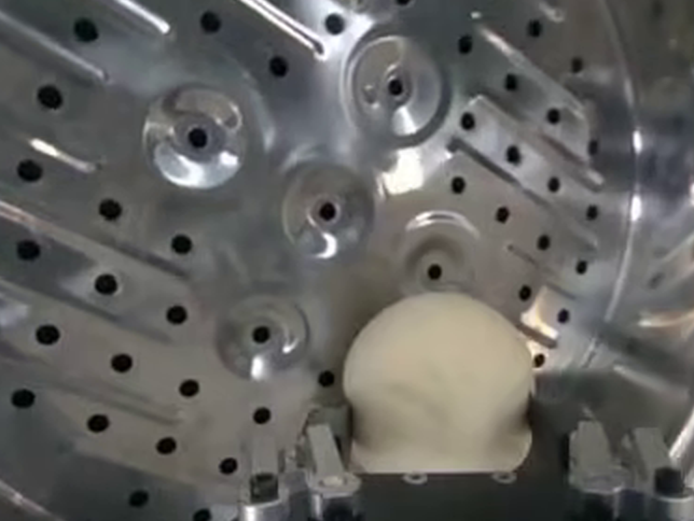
**Question:** From this vantage point, how far off is the bun @ (435, 383)?
**Answer:** Maybe 0.226 m.

**Question:** Depth estimate for the point at (605, 288), please.
**Answer:** Looks like 0.267 m.

**Question:** What distance separates the point at (450, 167) from the camera?
**Answer:** Approximately 0.240 m.

**Question:** What's the distance from my viewpoint to the point at (176, 221)?
**Answer:** It's roughly 0.219 m from the lens.

**Question:** From the camera's point of view, is the point at (235, 10) or the point at (650, 323) farther away?
**Answer:** The point at (650, 323) is the farther one.

**Question:** what is distance of the point at (204, 338) to the camera
**Answer:** Somewhere near 0.230 m.

